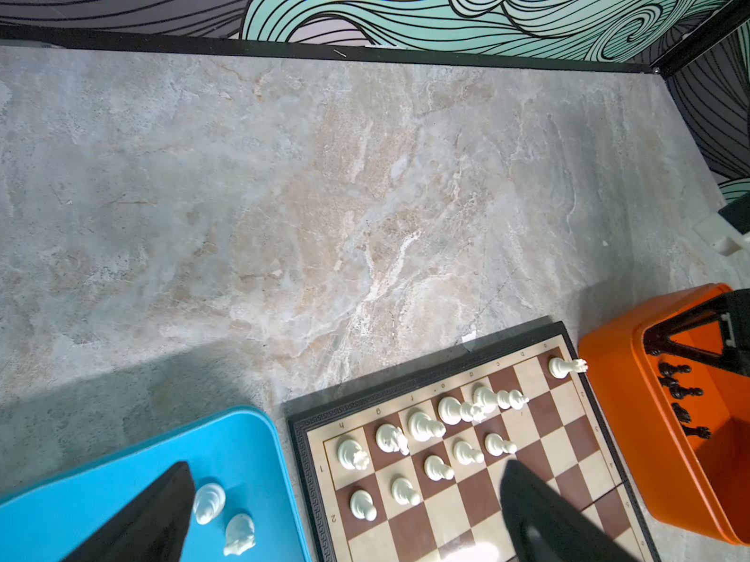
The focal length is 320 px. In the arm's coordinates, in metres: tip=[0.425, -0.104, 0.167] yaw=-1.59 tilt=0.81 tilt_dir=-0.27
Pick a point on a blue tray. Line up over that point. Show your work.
Blue tray: at (27, 528)
Going straight down, the gripper lands at: (293, 433)
Gap right in the image ≈ -0.149 m
Gap up in the image ≈ -0.044 m
Image right, in the arm's axes = (cos(yaw), sin(yaw)) = (cos(-1.59), sin(-1.59)) = (-0.019, -1.000)
Image up, in the arm's axes = (-sin(yaw), cos(yaw)) = (1.000, -0.019)
Move = gap right × image right + gap up × image up = -0.149 × (-0.019, -1.000) + (-0.044) × (1.000, -0.019) = (-0.041, 0.150) m
Goal = tip + move = (0.425, -0.104) + (-0.041, 0.150) = (0.384, 0.046) m
Distance to move = √((-0.041)² + 0.150²) = 0.156 m
Already lined up (within 0.02 m)? 0.156 ≥ 0.02, so no
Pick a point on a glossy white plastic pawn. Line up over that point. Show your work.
Glossy white plastic pawn: at (562, 367)
Going straight down, the gripper lands at: (293, 433)
Gap right in the image ≈ 0.246 m
Gap up in the image ≈ 0.046 m
Image right, in the arm's axes = (cos(yaw), sin(yaw)) = (cos(-1.59), sin(-1.59)) = (-0.019, -1.000)
Image up, in the arm's axes = (-sin(yaw), cos(yaw)) = (1.000, -0.019)
Move = gap right × image right + gap up × image up = 0.246 × (-0.019, -1.000) + 0.046 × (1.000, -0.019) = (0.041, -0.247) m
Goal = tip + move = (0.425, -0.104) + (0.041, -0.247) = (0.466, -0.351) m
Distance to move = √(0.041² + (-0.247)²) = 0.250 m
Already lined up (within 0.02 m)? 0.250 ≥ 0.02, so no
